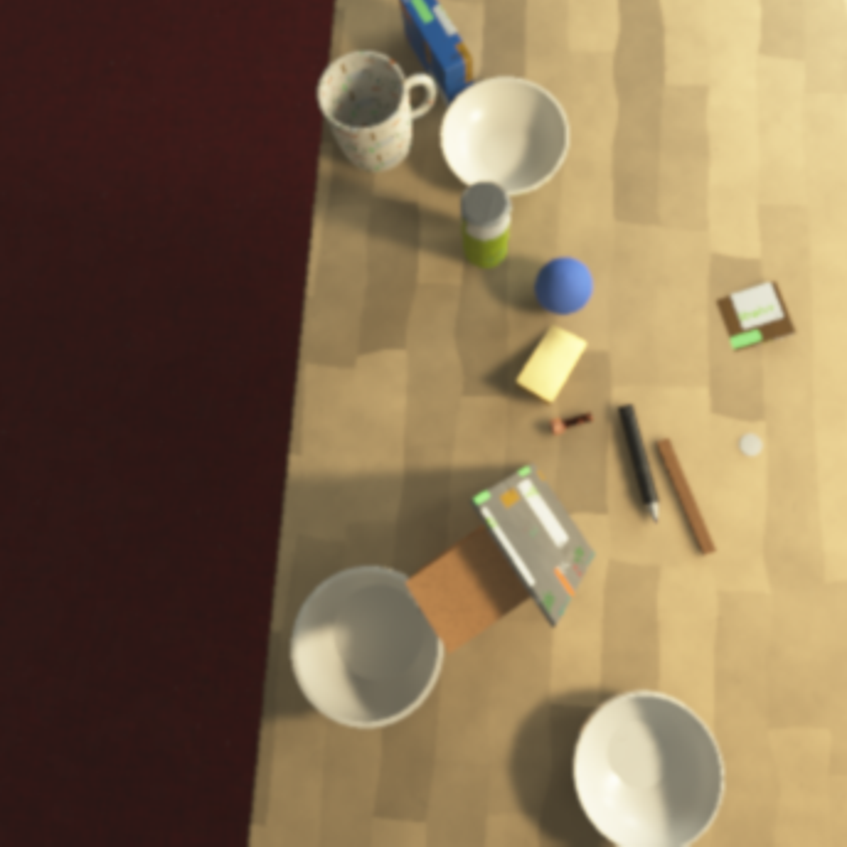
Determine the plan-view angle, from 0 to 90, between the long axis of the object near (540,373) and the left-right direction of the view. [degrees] about 58°
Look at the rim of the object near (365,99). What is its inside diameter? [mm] about 93 millimetres
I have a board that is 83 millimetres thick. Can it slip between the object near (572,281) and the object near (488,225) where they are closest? no
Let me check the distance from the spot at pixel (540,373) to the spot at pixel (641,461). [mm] about 150 millimetres
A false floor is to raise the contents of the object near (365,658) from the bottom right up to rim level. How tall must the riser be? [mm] about 77 millimetres
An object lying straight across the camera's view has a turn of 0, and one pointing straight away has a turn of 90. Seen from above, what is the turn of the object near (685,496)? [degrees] about 71°
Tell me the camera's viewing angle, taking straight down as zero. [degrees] about 8°
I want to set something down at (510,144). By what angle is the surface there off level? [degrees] about 0°
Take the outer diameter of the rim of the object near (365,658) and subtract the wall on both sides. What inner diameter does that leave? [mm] about 143 millimetres
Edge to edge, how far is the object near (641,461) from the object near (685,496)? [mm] about 16 millimetres
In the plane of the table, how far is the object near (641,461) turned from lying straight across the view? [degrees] about 78°
